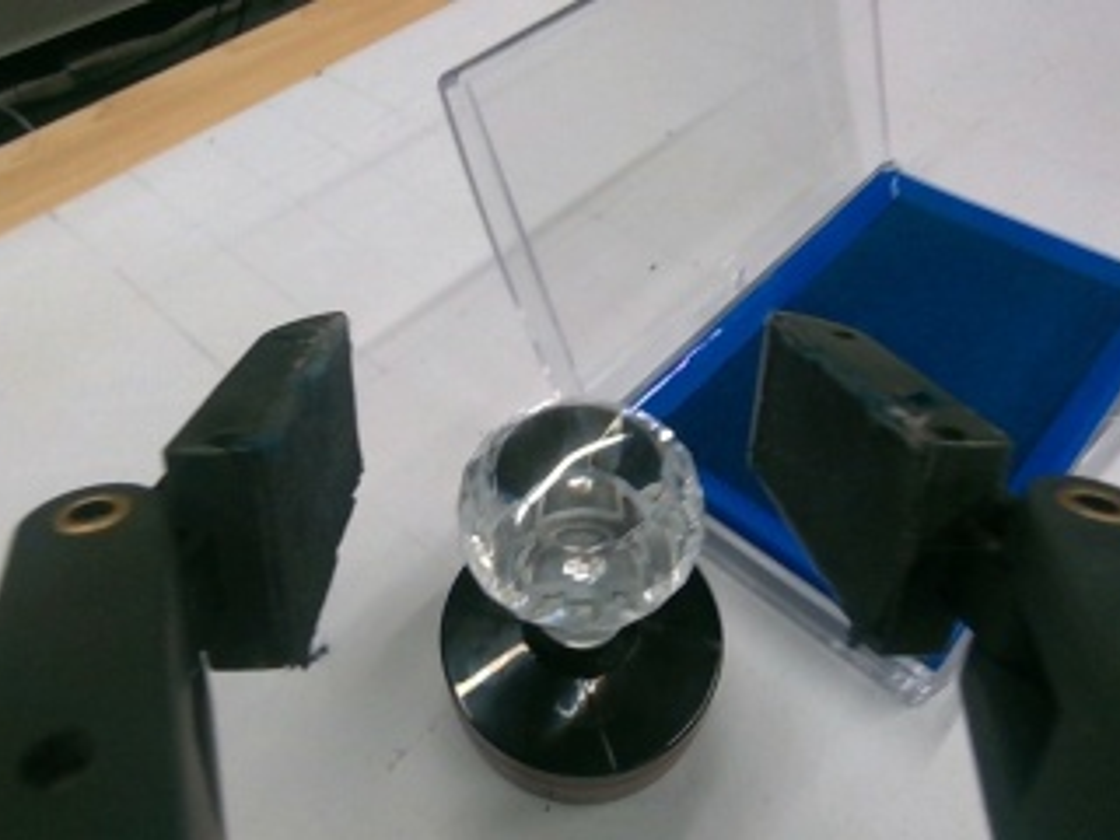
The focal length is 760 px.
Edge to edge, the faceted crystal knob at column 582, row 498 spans 3.3 centimetres.
